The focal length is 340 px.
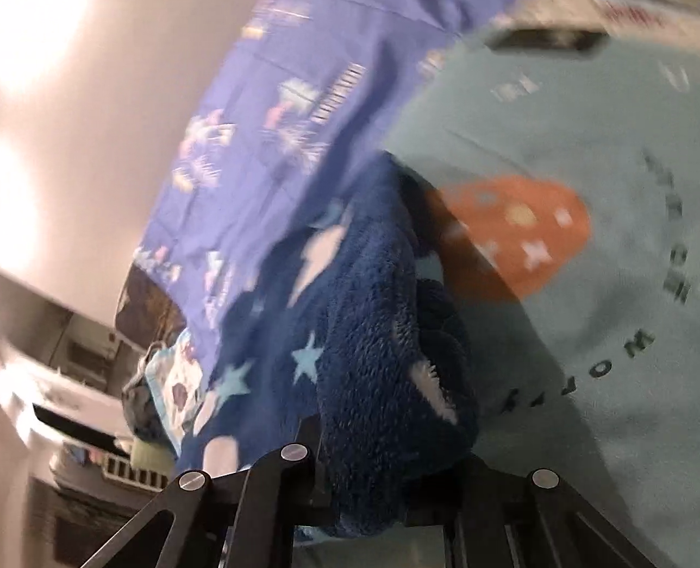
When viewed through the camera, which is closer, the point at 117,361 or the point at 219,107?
the point at 219,107

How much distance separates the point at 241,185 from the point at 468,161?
78.8cm

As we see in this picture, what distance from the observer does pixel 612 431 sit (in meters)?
0.081

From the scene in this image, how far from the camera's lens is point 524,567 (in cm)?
5.0

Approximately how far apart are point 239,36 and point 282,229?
31.72 inches

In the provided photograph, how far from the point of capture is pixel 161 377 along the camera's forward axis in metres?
1.158

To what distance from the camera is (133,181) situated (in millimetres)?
1140

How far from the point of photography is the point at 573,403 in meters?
0.099

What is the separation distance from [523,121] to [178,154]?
122.0cm

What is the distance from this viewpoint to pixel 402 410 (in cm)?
7.1

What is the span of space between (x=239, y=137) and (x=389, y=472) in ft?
3.306

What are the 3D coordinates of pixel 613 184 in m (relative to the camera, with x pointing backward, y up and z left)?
(-0.121, 0.051, -0.127)

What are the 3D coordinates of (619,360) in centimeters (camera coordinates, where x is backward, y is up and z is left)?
(-9.2, -2.7, -9.8)

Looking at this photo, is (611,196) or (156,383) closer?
(611,196)

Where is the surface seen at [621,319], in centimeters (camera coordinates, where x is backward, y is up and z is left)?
(-9.8, -1.2, -10.4)

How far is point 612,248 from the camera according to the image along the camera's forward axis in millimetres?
113

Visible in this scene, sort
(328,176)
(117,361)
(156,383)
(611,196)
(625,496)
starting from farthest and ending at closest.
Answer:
1. (117,361)
2. (156,383)
3. (328,176)
4. (611,196)
5. (625,496)

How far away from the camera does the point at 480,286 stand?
0.164m

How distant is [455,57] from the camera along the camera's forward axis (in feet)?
1.221

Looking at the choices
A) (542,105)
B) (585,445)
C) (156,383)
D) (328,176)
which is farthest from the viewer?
(156,383)

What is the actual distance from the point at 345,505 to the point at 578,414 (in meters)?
0.090

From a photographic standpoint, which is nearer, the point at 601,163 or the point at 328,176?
the point at 601,163

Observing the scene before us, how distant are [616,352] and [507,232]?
0.091 meters
